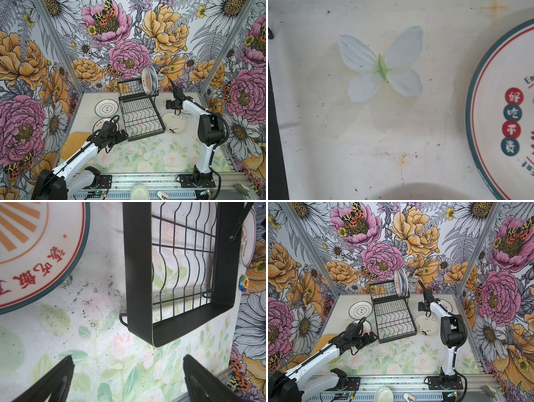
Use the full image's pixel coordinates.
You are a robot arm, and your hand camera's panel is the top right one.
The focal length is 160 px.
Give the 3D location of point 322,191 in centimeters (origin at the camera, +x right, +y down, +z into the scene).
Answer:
(-8.9, 9.7, 16.6)

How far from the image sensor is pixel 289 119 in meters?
0.19

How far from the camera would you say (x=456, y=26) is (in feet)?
0.70

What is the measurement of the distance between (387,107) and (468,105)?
0.279 ft

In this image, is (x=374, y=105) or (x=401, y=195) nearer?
(x=401, y=195)

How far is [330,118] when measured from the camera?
0.613 feet

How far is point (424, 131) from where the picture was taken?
0.18 meters

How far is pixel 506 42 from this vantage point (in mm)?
184

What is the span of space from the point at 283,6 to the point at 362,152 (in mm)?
212

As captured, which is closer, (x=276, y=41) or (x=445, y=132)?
(x=445, y=132)

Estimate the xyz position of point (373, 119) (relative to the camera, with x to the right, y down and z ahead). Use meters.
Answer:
(-0.033, 0.022, 0.186)

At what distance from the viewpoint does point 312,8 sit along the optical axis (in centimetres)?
22.3

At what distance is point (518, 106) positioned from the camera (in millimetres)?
184

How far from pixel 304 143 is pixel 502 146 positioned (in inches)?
8.62

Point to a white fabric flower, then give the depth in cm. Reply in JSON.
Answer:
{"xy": [380, 66], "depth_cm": 20.2}

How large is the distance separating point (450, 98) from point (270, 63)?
22.7 cm

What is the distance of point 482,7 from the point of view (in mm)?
217

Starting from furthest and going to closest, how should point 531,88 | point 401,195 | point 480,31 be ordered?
point 480,31 → point 531,88 → point 401,195
